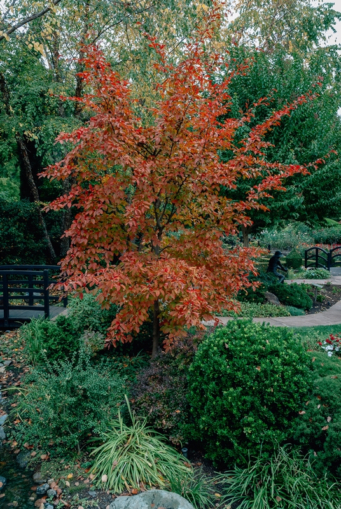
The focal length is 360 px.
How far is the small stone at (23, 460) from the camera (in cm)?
327.1
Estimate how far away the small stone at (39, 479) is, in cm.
298.6
